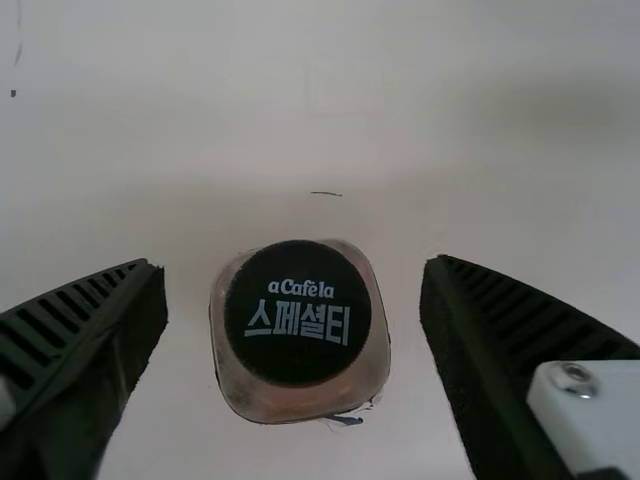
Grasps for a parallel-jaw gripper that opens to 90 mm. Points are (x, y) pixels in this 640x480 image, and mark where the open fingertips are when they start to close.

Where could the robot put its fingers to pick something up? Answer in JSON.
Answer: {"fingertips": [[187, 297], [387, 365]]}

